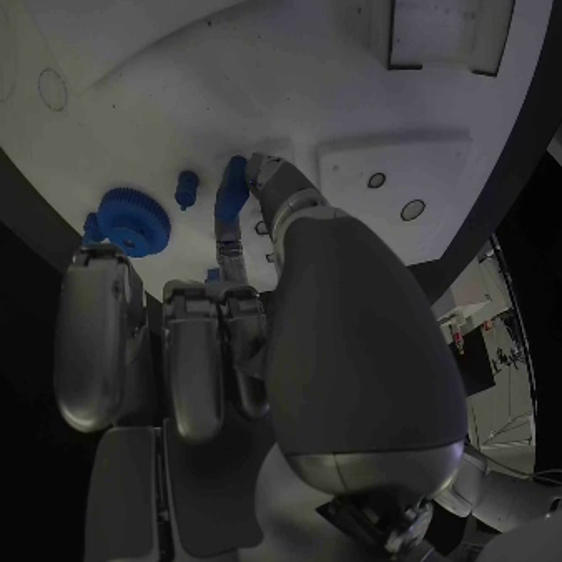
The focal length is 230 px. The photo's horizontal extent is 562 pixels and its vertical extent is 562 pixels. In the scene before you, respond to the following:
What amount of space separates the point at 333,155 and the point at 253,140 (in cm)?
4.9

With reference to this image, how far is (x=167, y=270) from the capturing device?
229 mm

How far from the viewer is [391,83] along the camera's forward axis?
0.314 feet

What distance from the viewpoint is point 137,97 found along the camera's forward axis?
0.293 feet

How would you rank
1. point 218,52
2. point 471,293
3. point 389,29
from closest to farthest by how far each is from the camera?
point 389,29, point 218,52, point 471,293

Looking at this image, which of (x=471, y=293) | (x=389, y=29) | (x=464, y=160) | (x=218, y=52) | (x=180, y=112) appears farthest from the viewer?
(x=471, y=293)

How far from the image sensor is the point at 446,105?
3.97 inches

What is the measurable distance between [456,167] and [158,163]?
0.21 metres

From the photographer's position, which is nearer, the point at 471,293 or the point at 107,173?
the point at 107,173

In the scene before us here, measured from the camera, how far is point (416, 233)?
7.74 inches

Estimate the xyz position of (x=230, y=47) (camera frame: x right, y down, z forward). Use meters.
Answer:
(-0.024, -0.088, 0.081)

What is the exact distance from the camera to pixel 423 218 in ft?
0.58

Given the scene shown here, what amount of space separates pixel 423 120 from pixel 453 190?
7.0 cm

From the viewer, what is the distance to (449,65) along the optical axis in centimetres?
7.0

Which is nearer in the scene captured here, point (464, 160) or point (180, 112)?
point (180, 112)

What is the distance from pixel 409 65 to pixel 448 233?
18.7 centimetres

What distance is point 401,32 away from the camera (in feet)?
0.20

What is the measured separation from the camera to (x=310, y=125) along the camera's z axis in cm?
11.7

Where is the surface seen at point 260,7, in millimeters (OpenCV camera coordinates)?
(-9, -96, 68)

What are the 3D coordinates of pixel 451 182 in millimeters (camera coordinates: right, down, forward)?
(139, -61, 142)

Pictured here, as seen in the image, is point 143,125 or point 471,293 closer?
point 143,125

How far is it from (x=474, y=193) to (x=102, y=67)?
28.8cm

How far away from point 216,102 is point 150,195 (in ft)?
0.27
